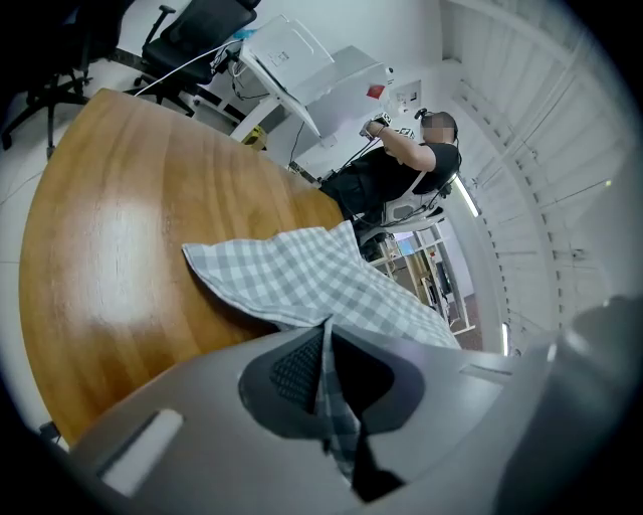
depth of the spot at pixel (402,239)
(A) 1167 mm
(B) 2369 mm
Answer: B
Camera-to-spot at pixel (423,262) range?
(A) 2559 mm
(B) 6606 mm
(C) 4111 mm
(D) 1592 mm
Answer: A
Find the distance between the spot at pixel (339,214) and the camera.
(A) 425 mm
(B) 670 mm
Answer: A
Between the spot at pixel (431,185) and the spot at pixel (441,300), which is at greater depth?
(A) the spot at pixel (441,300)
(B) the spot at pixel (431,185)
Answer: A
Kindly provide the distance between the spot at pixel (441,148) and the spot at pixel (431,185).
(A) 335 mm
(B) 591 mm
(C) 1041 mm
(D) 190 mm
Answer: D
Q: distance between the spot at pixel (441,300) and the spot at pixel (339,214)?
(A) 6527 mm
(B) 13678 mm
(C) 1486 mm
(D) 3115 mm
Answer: D
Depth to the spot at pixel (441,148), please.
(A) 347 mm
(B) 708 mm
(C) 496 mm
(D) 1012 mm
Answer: C
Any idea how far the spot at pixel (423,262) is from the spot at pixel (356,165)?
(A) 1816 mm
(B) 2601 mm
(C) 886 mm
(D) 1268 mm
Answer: B
